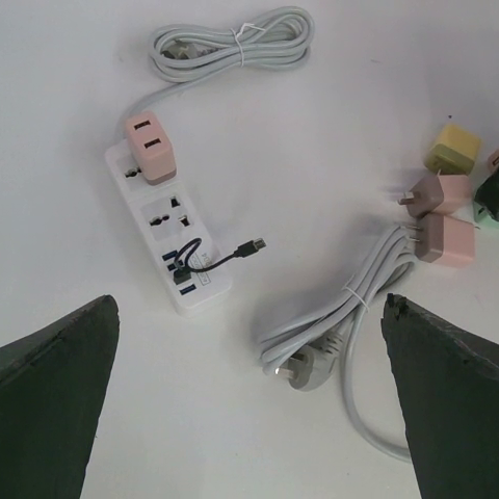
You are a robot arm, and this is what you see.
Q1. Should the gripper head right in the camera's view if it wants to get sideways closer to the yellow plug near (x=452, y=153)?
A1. Yes.

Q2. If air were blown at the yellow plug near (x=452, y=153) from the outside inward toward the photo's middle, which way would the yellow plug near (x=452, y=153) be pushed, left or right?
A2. Left.

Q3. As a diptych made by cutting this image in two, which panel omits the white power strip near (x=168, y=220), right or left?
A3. Right.

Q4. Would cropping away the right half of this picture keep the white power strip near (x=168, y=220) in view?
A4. Yes.

